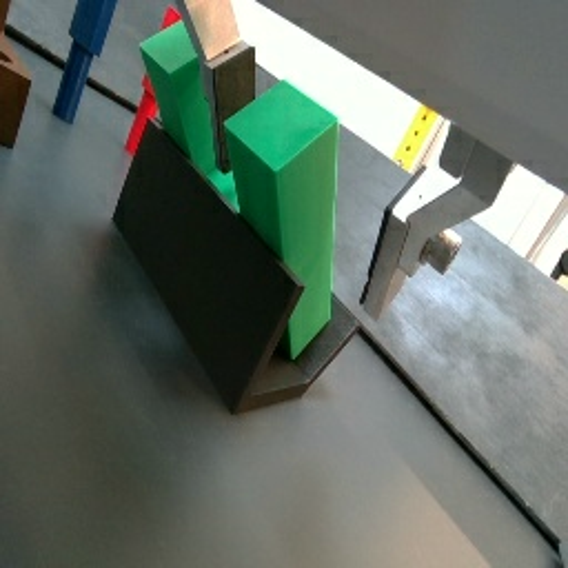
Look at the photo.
| depth reading for point <80, 384> | 4.2 in |
| point <271, 438> or point <167, 216> in front | point <271, 438> |
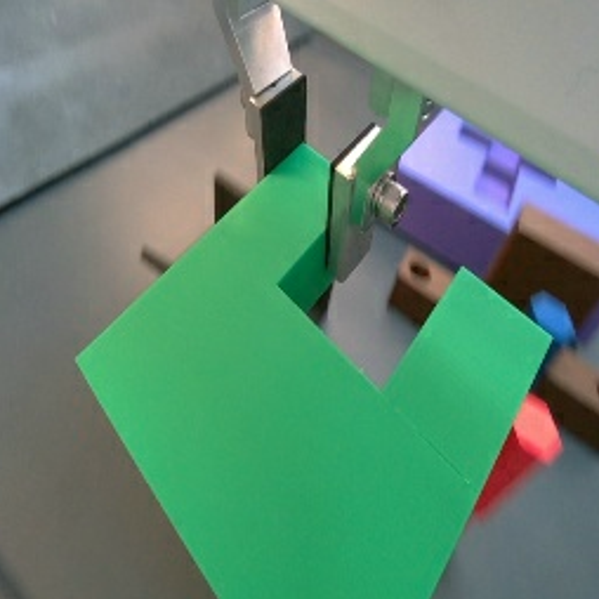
| depth reading for point <413, 295> | 12.1 in |
| point <545, 279> or point <168, 251> in front | point <545, 279> |
